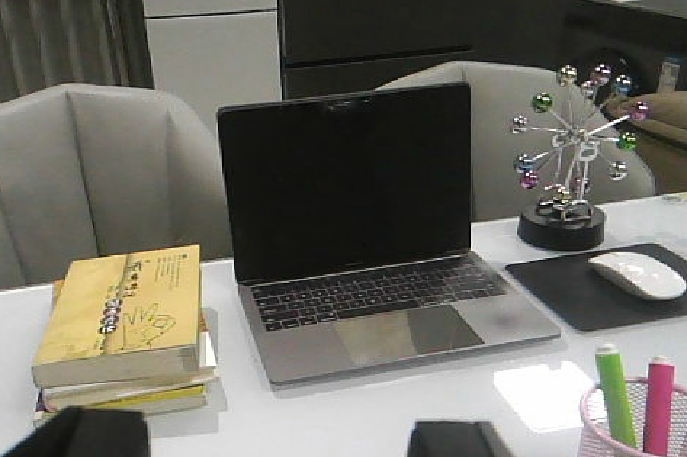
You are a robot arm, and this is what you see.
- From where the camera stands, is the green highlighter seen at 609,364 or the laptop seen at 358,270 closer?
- the green highlighter
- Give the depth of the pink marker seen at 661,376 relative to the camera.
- 48.6 cm
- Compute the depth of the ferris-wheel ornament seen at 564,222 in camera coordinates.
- 90.4 cm
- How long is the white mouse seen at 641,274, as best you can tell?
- 10.2 cm
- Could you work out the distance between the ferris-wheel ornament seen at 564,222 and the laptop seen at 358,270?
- 27.4 cm
